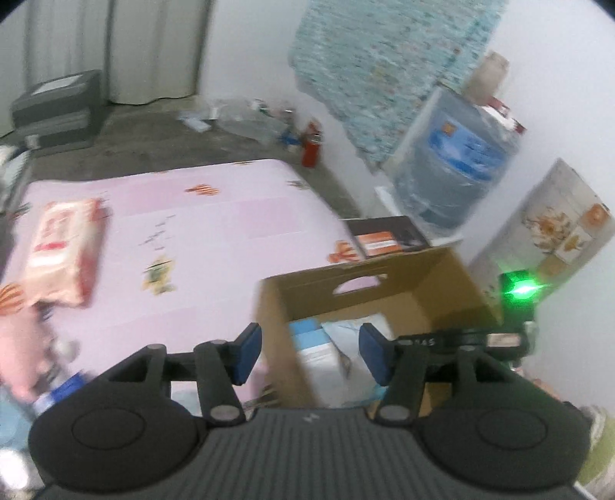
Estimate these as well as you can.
- range offset pixel <127, 98> behind the open cardboard box at <442, 277> (centimeters): 113.1
- which nearer the white pack at <346, 339> vs the red bottle at <311, 150>: white pack
- the blue pack at <304, 331> / pixel <127, 98> distance (centimeters): 219.7
- sensor-to-pink sheet at <211, 215> distance (centimeters): 46.0
- distant one of the orange label at <384, 239>, the blue pack at <304, 331>: orange label
- the pink sheet at <211, 215> → the orange label at <384, 239> length (centimeters): 35.3
